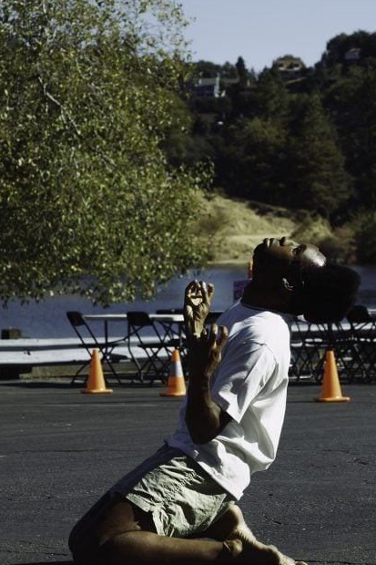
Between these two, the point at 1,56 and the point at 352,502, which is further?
the point at 1,56

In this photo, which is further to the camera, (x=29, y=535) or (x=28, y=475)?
(x=28, y=475)

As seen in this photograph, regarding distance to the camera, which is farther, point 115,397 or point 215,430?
point 115,397

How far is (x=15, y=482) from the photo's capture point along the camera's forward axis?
1074 cm

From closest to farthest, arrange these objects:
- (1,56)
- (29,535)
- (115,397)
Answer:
(29,535)
(115,397)
(1,56)

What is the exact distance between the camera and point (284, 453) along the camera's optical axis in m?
12.7

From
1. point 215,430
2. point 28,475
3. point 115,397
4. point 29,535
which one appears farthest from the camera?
point 115,397

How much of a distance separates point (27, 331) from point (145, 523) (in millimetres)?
45613

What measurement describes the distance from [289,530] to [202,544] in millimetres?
1835

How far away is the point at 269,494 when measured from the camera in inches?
390

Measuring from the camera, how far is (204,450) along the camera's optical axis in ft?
21.0

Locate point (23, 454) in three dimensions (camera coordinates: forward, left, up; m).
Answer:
(12.79, 1.43, -1.49)

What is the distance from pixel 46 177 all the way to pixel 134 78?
10.6 ft

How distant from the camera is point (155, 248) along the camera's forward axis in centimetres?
2601

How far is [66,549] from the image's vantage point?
764 centimetres

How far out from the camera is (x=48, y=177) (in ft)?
80.1

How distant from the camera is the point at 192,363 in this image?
591 centimetres

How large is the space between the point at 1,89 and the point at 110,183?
243 cm

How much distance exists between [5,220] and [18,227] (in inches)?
10.2

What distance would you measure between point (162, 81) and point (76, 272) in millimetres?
3988

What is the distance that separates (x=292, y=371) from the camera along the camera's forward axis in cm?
2402

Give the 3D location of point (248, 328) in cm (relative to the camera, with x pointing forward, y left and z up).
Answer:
(633, -26, -20)

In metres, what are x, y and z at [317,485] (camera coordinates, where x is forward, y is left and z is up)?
(10.45, -0.92, -1.43)
